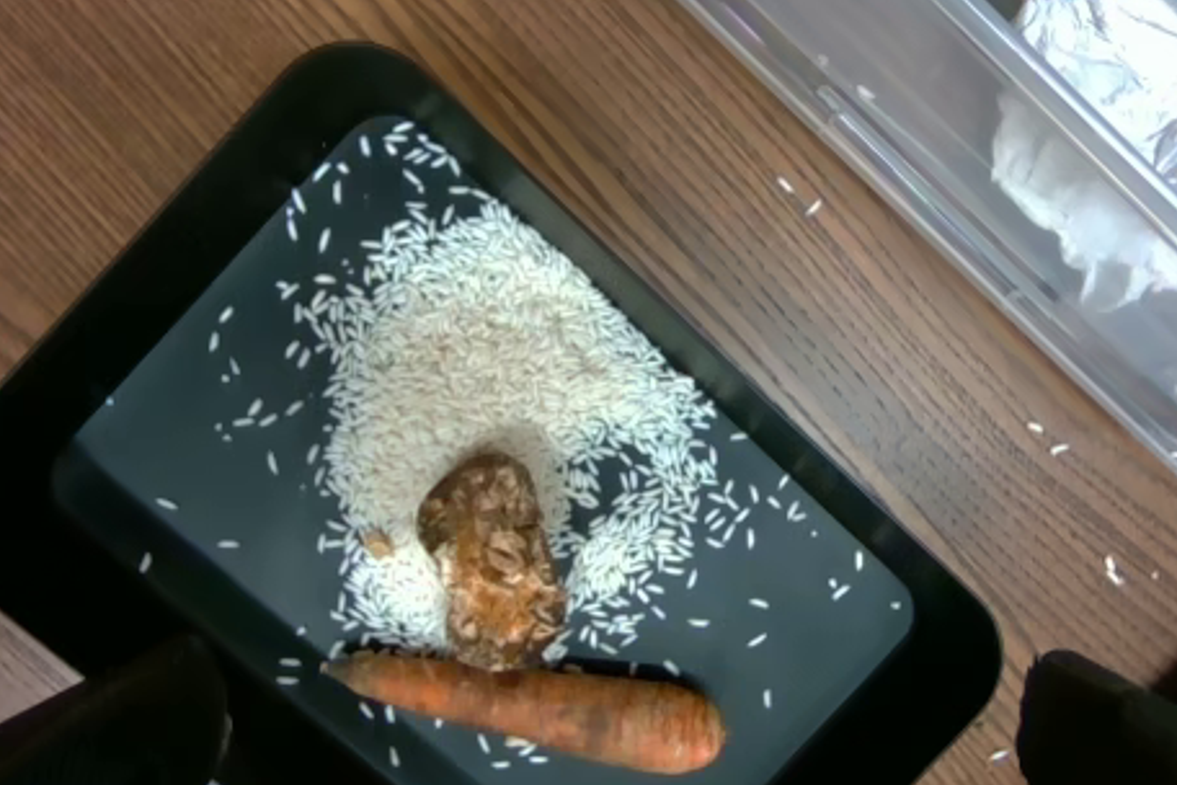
I need the width of the carrot. [centimetres] Reply in plain English.

I'd say 2.1 cm.

Can you tell how far the carrot is from the camera (centimetres)? Reply in plain English.

It's roughly 25.7 cm from the lens.

What would the carrot measure tip to tip (centimetres)? Reply in plain English.

I'd guess 12.3 cm.

How much distance lies between the black tray seen at [91, 440] and the carrot seen at [641, 724], point to point (centimetres)? Reply in plain English.

It comes to 19.3 cm.

Estimate the distance from the camera to the black tray. [centimetres] Reply in plain English.

Close to 26.1 cm.

